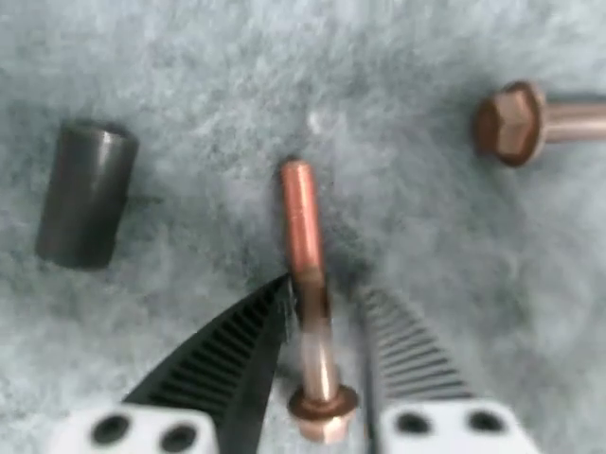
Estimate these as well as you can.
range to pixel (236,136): 10.7 centimeters
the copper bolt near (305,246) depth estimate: 11.1 centimeters
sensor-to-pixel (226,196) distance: 11.0 centimeters
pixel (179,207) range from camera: 11.1 centimeters
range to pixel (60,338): 11.8 centimeters
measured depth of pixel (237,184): 11.0 centimeters
